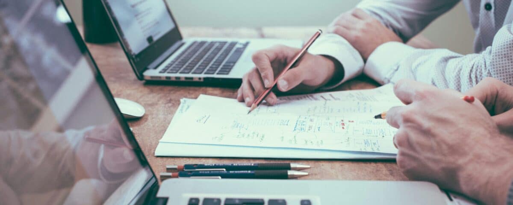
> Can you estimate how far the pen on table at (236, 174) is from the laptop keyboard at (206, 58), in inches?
12.8 in
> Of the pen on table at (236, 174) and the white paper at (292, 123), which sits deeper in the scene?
The white paper
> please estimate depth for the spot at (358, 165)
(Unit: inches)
18.3 in
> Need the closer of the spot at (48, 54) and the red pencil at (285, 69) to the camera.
The spot at (48, 54)
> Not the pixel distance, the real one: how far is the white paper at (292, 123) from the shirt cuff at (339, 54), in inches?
7.3 in
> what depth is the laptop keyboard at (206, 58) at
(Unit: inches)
28.6 in
